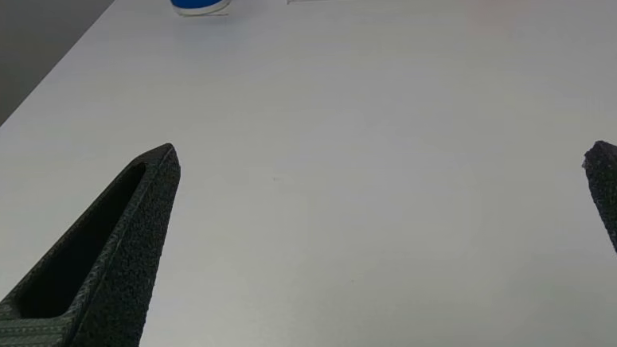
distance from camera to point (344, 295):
24.9 centimeters.
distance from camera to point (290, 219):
29.3 centimeters.
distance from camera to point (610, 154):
10.5 centimeters.
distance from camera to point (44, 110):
42.1 centimeters.
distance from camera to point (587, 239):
25.3 centimeters.
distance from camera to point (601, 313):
22.2 centimeters.
